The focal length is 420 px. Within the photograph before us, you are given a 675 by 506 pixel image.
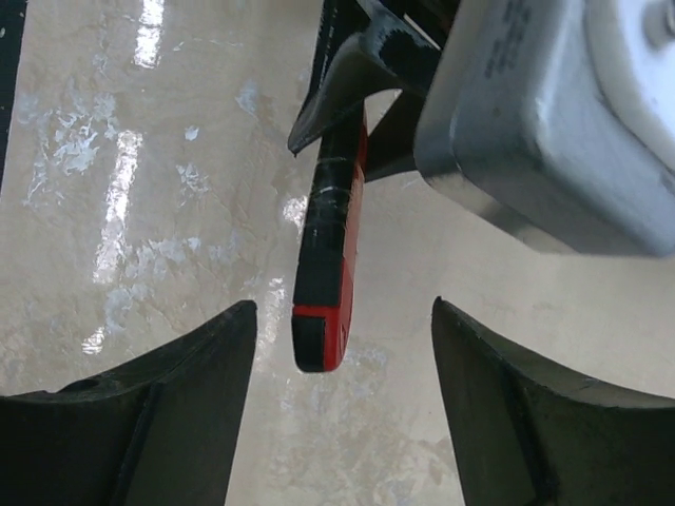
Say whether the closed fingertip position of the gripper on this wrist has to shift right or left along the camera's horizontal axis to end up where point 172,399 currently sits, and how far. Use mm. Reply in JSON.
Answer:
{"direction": "left", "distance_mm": 32}

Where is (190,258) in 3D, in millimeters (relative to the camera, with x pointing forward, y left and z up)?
(303, 114, 1)

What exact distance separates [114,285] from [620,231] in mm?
310

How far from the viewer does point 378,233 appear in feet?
1.104

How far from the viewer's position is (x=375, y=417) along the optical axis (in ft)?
1.187

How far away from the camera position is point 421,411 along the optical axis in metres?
0.372

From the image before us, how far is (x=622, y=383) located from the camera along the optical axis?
0.432m

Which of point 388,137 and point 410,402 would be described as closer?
point 388,137

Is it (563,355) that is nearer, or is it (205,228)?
(205,228)

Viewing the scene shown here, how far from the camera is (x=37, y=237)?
27.6cm

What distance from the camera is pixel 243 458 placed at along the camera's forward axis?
336 mm

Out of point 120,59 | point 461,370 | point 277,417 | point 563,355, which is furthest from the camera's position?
point 563,355

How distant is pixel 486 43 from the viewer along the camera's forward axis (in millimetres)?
58

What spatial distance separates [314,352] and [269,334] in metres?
0.193

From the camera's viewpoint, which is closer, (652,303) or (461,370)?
(461,370)

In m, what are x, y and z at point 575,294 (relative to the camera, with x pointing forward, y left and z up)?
(0.398, -0.222, -0.034)

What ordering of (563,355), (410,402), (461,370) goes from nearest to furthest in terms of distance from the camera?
(461,370) < (410,402) < (563,355)

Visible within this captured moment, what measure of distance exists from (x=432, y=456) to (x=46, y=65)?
1.406 feet

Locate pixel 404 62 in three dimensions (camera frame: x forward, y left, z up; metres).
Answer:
(0.102, -0.014, 0.048)

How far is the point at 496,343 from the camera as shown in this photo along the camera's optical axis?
0.338 ft

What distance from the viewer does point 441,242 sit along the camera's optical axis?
35.2 centimetres

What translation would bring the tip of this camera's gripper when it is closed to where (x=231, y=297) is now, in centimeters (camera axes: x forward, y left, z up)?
(16.5, 8.5, -1.1)

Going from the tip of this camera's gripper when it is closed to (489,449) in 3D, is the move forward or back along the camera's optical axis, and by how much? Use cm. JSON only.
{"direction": "back", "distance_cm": 6.0}

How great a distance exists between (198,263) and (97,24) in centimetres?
16.8

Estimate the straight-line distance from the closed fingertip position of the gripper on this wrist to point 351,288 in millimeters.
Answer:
18

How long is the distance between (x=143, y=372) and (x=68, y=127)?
26.0 cm
